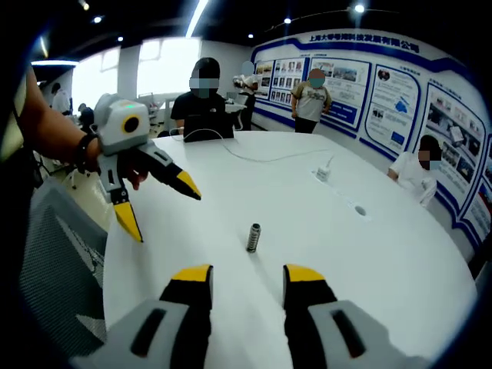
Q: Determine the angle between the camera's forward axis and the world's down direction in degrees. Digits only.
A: 57
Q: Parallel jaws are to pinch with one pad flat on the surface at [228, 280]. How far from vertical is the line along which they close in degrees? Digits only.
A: 0
